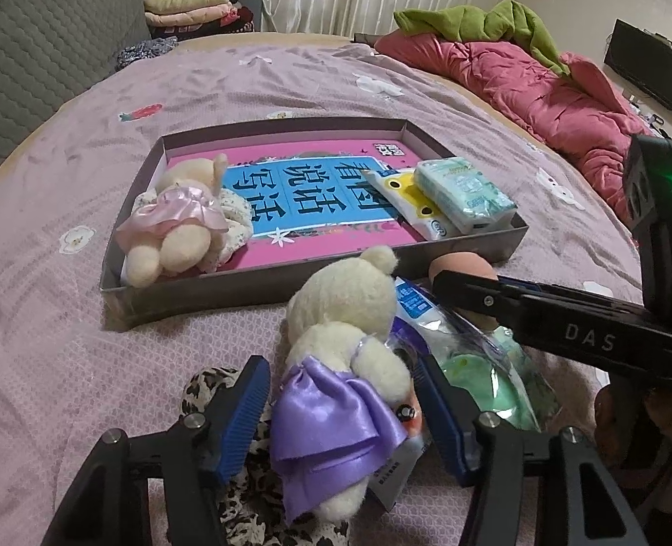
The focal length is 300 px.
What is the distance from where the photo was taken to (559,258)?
0.260 metres

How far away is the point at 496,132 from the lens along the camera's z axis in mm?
464

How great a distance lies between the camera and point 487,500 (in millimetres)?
42

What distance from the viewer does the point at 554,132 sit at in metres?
0.560

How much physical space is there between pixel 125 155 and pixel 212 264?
252mm

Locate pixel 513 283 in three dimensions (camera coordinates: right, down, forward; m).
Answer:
(0.101, 0.005, 0.150)

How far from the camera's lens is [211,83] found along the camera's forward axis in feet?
1.414

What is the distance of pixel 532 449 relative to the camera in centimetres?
5.7

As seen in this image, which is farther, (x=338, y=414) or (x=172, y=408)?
(x=172, y=408)

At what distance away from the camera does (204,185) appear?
0.169m

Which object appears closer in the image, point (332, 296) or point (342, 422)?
point (342, 422)

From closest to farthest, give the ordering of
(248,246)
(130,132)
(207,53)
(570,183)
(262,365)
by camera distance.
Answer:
(262,365) < (248,246) < (130,132) < (570,183) < (207,53)

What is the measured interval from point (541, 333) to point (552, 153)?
716mm

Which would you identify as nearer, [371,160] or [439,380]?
[439,380]

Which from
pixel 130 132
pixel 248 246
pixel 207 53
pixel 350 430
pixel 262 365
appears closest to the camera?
pixel 350 430

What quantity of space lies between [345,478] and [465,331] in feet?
0.363

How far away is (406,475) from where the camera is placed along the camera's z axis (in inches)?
4.09

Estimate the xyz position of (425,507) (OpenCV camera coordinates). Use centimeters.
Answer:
(4.2, 11.1, 10.5)

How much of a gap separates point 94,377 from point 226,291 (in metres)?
0.095

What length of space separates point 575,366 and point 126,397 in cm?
29.5

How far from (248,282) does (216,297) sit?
0.066 feet

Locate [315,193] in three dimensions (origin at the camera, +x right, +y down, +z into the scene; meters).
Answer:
(-0.017, -0.068, 0.250)

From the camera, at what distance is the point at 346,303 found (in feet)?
0.352
